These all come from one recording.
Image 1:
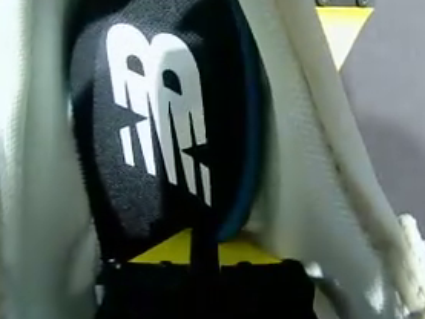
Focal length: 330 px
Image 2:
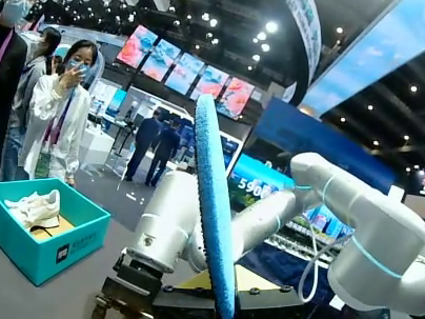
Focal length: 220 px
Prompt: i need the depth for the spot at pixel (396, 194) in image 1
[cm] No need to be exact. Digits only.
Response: 14

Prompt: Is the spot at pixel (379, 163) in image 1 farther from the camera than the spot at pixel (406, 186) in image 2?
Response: no

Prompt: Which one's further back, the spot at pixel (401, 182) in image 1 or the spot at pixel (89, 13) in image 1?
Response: spot at pixel (401, 182) in image 1

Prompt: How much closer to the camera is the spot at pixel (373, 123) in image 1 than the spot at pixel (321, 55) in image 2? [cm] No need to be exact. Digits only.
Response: 422

